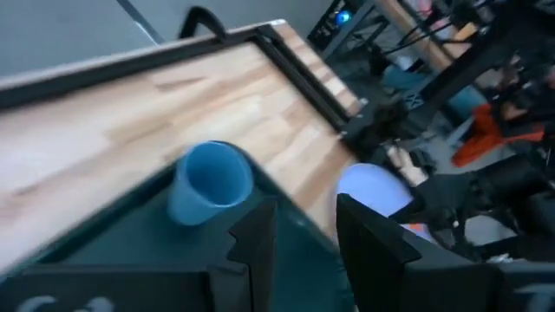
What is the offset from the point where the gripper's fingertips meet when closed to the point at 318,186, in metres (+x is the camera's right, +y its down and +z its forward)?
(0.065, 0.035, 0.438)

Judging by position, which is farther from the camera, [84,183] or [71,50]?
[71,50]

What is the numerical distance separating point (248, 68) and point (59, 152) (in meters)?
0.387

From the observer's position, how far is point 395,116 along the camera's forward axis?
0.584 meters

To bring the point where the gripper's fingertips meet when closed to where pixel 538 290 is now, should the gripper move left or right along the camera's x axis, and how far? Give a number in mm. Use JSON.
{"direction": "right", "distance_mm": 23}

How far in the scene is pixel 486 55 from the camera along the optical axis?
0.473 m

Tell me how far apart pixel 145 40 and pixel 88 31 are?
28.1 centimetres

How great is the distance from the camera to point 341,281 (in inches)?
18.33

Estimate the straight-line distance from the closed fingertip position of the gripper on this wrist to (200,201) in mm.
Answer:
203

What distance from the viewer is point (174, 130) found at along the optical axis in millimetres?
441

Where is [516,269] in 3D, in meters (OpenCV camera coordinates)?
(0.030, 0.014, 0.035)

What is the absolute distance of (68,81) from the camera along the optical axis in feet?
1.236

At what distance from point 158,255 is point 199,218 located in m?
0.067

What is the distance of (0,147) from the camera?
0.313m

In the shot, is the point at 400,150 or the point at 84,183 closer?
the point at 84,183

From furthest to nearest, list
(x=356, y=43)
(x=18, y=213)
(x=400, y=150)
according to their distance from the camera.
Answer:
(x=356, y=43), (x=400, y=150), (x=18, y=213)

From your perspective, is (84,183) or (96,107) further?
(96,107)

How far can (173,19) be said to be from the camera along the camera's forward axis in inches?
73.74

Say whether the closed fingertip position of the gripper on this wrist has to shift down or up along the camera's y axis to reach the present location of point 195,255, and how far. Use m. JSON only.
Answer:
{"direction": "down", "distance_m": 0.107}

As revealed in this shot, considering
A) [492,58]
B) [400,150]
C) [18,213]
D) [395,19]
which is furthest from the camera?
[395,19]

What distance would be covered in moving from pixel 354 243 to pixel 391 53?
115.49 inches

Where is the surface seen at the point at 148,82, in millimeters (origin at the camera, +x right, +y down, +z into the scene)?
(-215, -125, 458)

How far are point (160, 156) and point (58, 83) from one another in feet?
0.522

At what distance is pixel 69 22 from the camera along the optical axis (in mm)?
1454

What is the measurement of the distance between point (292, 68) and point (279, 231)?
0.410m

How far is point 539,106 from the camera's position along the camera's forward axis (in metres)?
1.605

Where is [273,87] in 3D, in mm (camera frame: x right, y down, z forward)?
(-14, -159, 626)
